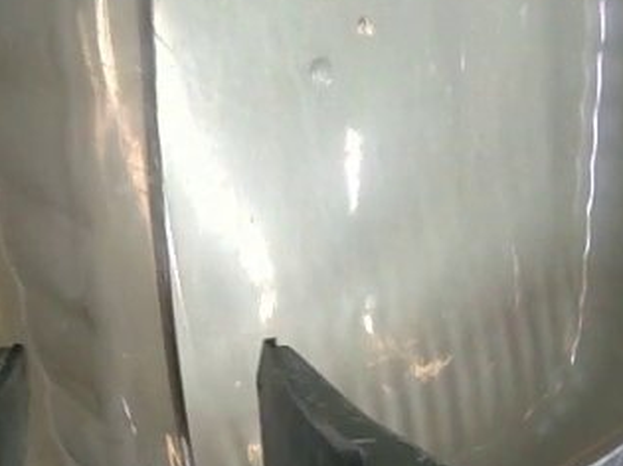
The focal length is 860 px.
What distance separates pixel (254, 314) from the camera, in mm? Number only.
263
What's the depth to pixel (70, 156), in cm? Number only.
12.1
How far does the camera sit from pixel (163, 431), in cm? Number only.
13.9
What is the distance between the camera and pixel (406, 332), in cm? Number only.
30.0
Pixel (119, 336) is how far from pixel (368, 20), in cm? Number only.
15.5
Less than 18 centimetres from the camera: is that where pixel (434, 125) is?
Nope
